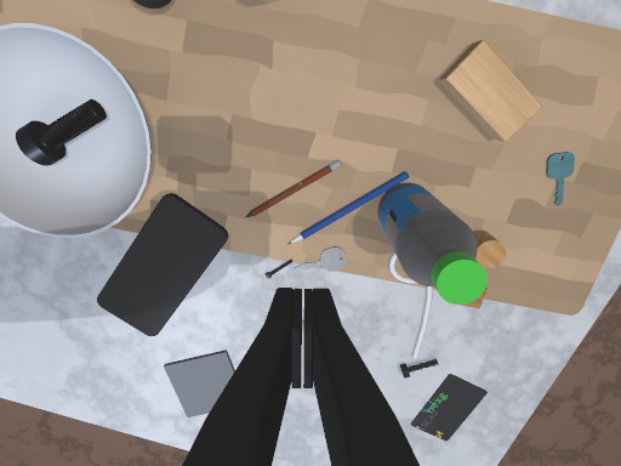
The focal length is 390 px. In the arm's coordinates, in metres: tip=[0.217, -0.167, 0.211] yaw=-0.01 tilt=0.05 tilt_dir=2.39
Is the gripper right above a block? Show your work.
Block: at (490, 91)
Where the gripper would land: (314, 167)
Offset right in the picture ≈ 0.147 m
Offset up in the picture ≈ 0.071 m
Picture right, in the arm's axes = (cos(yaw), sin(yaw)) = (cos(-0.01), sin(-0.01)) = (1.000, -0.010)
Picture up, in the arm's axes = (-sin(yaw), cos(yaw)) = (0.010, 1.000)
Move = offset right × picture right + offset up × picture up = 0.147 × (1.000, -0.010) + 0.071 × (0.010, 1.000) = (0.148, 0.070) m
Goal = tip + move = (0.217, -0.167) + (0.148, 0.070) = (0.365, -0.097) m
Length of the move = √(0.148² + 0.070²) = 0.164 m
Lined up (within 0.02 m)? 0.164 ≥ 0.02, so no
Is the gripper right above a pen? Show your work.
Pen: at (295, 188)
Where the gripper would land: (314, 167)
Offset right in the picture ≈ -0.018 m
Offset up in the picture ≈ -0.019 m
Picture right, in the arm's axes = (cos(yaw), sin(yaw)) = (cos(-0.01), sin(-0.01)) = (1.000, -0.010)
Picture up, in the arm's axes = (-sin(yaw), cos(yaw)) = (0.010, 1.000)
Move = offset right × picture right + offset up × picture up = -0.018 × (1.000, -0.010) + (-0.019) × (0.010, 1.000) = (-0.018, -0.019) m
Goal = tip + move = (0.217, -0.167) + (-0.018, -0.019) = (0.199, -0.186) m
Length of the move = √((-0.018)² + (-0.019)²) = 0.026 m
Lined up (within 0.02 m)? 0.026 ≥ 0.02, so no
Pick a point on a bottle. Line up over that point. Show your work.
Bottle: at (432, 243)
Where the gripper would land: (314, 167)
Offset right in the picture ≈ 0.080 m
Offset up in the picture ≈ -0.026 m
Picture right, in the arm's axes = (cos(yaw), sin(yaw)) = (cos(-0.01), sin(-0.01)) = (1.000, -0.010)
Picture up, in the arm's axes = (-sin(yaw), cos(yaw)) = (0.010, 1.000)
Move = offset right × picture right + offset up × picture up = 0.080 × (1.000, -0.010) + (-0.026) × (0.010, 1.000) = (0.080, -0.027) m
Goal = tip + move = (0.217, -0.167) + (0.080, -0.027) = (0.297, -0.194) m
Length of the move = √(0.080² + (-0.027)²) = 0.084 m
Already lined up (within 0.02 m)? 0.084 ≥ 0.02, so no
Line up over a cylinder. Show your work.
Cylinder: at (489, 250)
Where the gripper would land: (314, 167)
Offset right in the picture ≈ 0.168 m
Offset up in the picture ≈ -0.069 m
Picture right, in the arm's axes = (cos(yaw), sin(yaw)) = (cos(-0.01), sin(-0.01)) = (1.000, -0.010)
Picture up, in the arm's axes = (-sin(yaw), cos(yaw)) = (0.010, 1.000)
Move = offset right × picture right + offset up × picture up = 0.168 × (1.000, -0.010) + (-0.069) × (0.010, 1.000) = (0.167, -0.071) m
Goal = tip + move = (0.217, -0.167) + (0.167, -0.071) = (0.384, -0.238) m
Length of the move = √(0.167² + (-0.071)²) = 0.181 m
Already lined up (within 0.02 m)? 0.181 ≥ 0.02, so no
